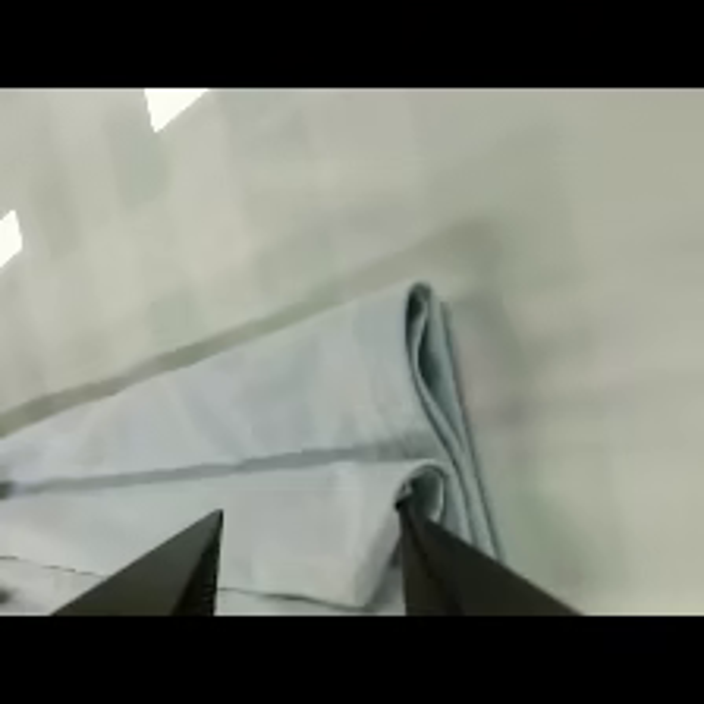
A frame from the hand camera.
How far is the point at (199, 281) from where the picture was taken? 28.6cm
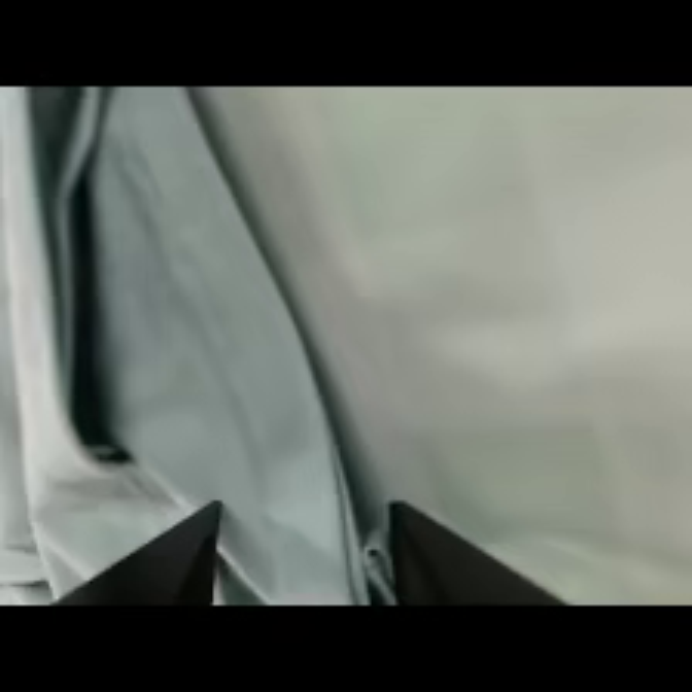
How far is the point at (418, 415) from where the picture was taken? 15.8cm
